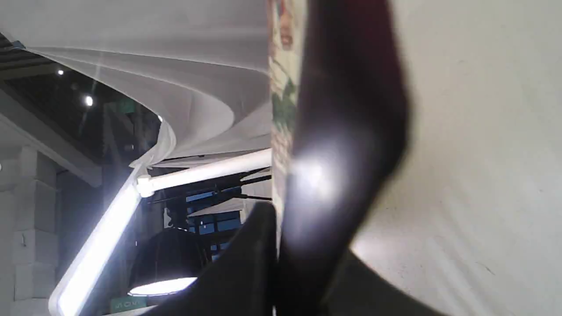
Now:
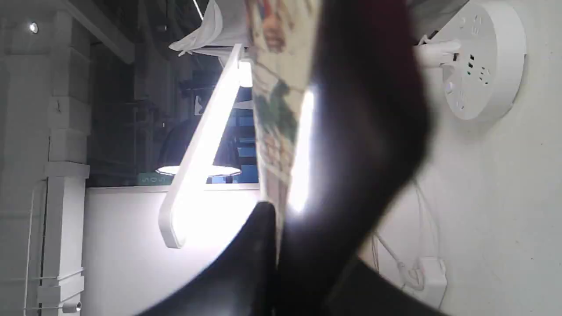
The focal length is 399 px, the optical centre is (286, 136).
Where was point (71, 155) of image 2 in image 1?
[38, 290]
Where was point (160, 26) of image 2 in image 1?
[128, 146]
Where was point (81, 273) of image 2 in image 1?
out of view
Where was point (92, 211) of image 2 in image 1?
out of view
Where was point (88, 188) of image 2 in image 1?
out of view
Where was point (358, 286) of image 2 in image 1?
on the gripper
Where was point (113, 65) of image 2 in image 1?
[79, 191]
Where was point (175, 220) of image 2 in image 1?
[63, 304]
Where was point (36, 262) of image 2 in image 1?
out of view
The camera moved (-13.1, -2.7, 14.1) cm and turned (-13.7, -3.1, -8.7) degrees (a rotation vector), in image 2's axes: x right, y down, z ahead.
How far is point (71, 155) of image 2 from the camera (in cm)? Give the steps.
Match in image 1: (38, 290)
Lens distortion: small
With the camera's turn undone = (38, 290) rotated by (13.7, 3.1, 8.7) degrees = (66, 151)
Disparity in x = 66 − 71 = -5 px, too small to triangulate
Estimated depth ≈ 391.0 cm
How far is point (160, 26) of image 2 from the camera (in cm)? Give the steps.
Match in image 1: (128, 146)
Lens distortion: small
With the camera's turn undone = (128, 146) rotated by (13.7, 3.1, 8.7) degrees = (156, 27)
Disparity in x = 156 − 160 = -4 px, too small to triangulate
Estimated depth ≈ 541.5 cm
